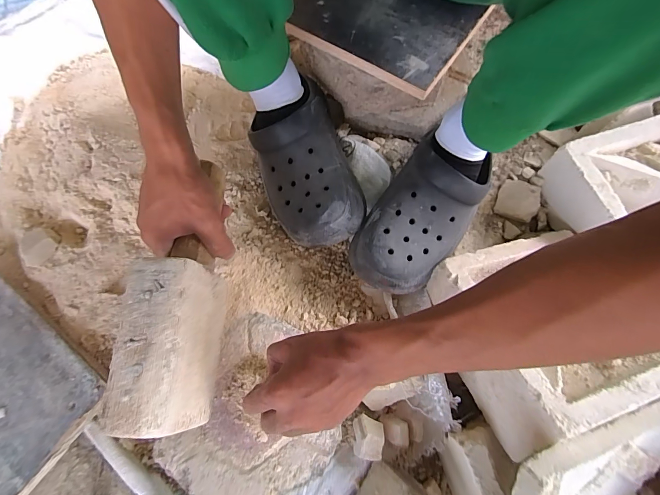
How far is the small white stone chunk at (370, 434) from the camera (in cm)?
38.8
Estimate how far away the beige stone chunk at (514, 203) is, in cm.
49.1
